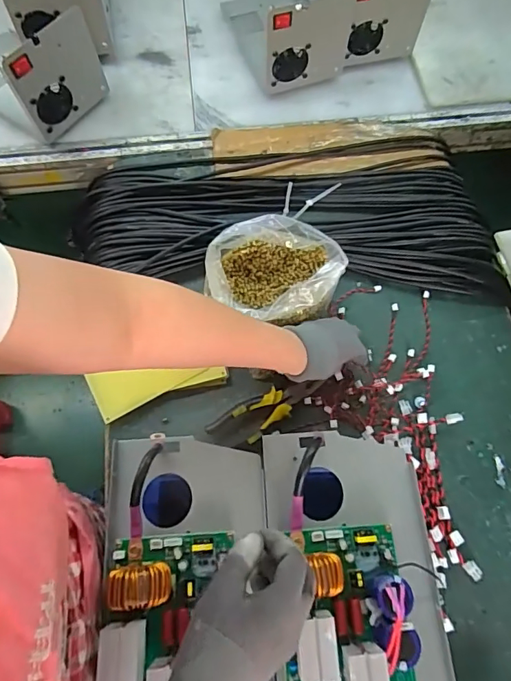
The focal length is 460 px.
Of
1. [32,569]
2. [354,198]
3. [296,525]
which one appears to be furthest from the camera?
[354,198]

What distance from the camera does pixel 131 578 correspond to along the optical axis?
1.499 ft

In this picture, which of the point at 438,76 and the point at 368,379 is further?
the point at 438,76

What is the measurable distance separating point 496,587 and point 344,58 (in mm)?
858

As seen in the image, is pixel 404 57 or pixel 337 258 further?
pixel 404 57

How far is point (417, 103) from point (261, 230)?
0.48 m

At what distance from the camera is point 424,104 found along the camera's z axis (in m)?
0.81

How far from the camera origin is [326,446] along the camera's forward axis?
552 mm

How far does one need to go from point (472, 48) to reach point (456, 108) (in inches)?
6.29

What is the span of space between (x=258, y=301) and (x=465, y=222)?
38.0 cm

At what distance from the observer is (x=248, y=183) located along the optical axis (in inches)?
29.32

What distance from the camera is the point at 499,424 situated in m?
0.64

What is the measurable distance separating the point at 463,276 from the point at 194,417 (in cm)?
45.3

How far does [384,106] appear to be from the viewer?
803mm

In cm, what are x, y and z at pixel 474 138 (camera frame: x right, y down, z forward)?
(42.3, -39.2, 83.2)

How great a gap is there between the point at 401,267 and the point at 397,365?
15.3cm

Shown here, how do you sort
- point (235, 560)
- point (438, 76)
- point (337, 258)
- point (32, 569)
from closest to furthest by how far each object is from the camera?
1. point (32, 569)
2. point (235, 560)
3. point (337, 258)
4. point (438, 76)

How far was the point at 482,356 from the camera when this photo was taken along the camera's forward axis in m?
0.67

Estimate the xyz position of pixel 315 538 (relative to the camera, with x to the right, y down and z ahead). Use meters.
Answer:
(0.064, 0.202, 0.509)

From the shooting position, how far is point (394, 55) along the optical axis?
818 millimetres

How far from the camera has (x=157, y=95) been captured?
0.81 metres

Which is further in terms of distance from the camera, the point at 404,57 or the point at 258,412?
the point at 404,57

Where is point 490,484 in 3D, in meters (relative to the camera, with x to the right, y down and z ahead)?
(0.306, 0.182, 0.617)
